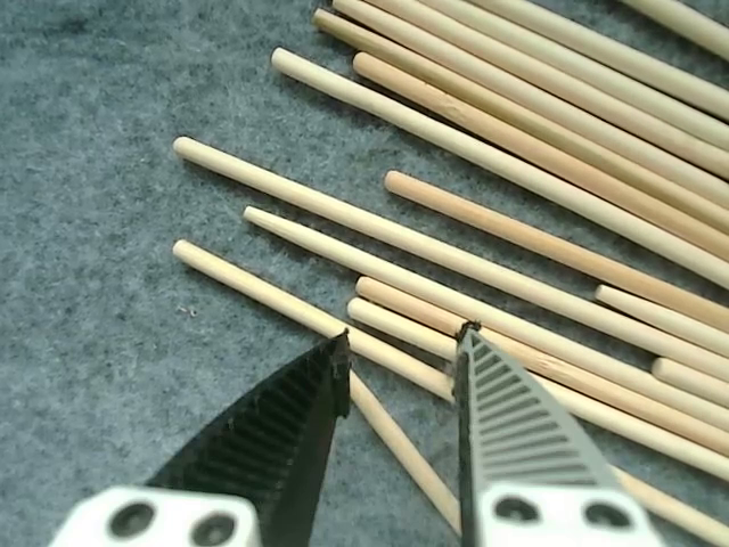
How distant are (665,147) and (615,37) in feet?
0.104

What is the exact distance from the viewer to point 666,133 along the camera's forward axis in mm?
128

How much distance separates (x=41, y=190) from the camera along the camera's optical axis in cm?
15.2

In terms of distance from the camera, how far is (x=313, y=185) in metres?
0.142

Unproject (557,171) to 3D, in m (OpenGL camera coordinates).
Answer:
(0.050, 0.026, -0.132)

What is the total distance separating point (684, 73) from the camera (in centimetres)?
12.7

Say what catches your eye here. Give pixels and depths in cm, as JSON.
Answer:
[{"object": "chopsticks", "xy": [513, 171], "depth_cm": 13.2}]

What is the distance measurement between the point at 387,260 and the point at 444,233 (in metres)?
0.017

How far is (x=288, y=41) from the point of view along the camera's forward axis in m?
0.143

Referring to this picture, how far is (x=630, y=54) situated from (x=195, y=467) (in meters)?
0.136

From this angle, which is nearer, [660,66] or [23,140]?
[660,66]

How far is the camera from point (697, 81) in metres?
0.127

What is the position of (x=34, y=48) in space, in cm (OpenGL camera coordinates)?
(-9.7, 6.7, -15.2)

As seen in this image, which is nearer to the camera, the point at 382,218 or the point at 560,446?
the point at 560,446

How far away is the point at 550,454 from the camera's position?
0.266 feet

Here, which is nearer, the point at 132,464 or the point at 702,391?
the point at 702,391

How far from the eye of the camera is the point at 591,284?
0.442ft

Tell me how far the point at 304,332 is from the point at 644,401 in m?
0.089
